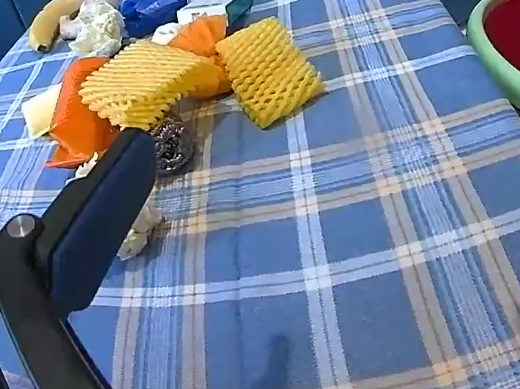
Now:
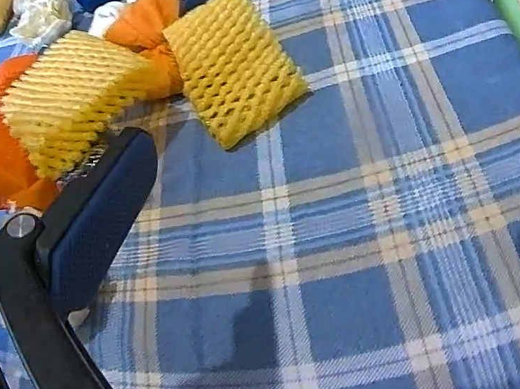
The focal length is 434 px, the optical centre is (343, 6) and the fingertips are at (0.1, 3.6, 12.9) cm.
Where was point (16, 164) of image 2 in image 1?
[86, 137]
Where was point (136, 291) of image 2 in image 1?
[188, 226]
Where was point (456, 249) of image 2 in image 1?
[431, 187]
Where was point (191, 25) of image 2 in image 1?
[238, 40]
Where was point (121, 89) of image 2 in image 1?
[188, 78]
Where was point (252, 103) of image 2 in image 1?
[284, 95]
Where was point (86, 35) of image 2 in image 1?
[153, 43]
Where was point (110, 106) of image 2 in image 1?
[181, 88]
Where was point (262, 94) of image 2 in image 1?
[292, 89]
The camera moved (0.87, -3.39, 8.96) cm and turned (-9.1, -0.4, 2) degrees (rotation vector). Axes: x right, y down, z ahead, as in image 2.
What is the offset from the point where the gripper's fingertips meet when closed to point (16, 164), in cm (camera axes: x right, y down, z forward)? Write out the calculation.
Same point in image 1: (86, 137)
Lens distortion: too large to triangulate
Depth ≈ 18.6 cm
Right of the camera ≈ -19.0 cm
Down from the camera ≈ 9.2 cm
Offset = (right, down, depth) − fingertips = (-19.0, 9.2, 18.6) − (0.1, 3.6, 12.9) = (-19.1, 5.6, 5.7) cm
Between the fingers? no
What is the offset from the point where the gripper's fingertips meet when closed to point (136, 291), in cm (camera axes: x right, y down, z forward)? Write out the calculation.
Same point in image 1: (188, 226)
Lens distortion: too large to triangulate
Depth ≈ 15.0 cm
Right of the camera ≈ -9.5 cm
Down from the camera ≈ 13.1 cm
Offset = (right, down, depth) − fingertips = (-9.5, 13.1, 15.0) − (0.1, 3.6, 12.9) = (-9.6, 9.5, 2.1) cm
Between the fingers? no
